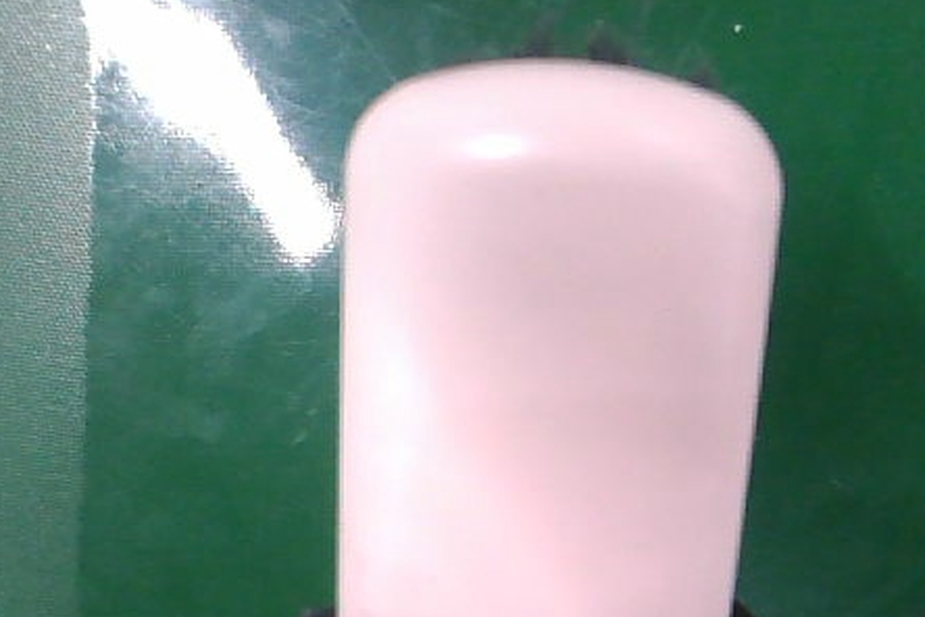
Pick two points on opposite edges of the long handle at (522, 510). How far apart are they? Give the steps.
Real size ≈ 4.1 cm
Opposite edges: (341, 507), (741, 515)
Size in pixels = √((741 − 341)² + (515 − 507)²) = 400 px
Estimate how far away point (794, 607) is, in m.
0.26
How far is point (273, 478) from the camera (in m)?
0.25
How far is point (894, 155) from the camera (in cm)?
23.0
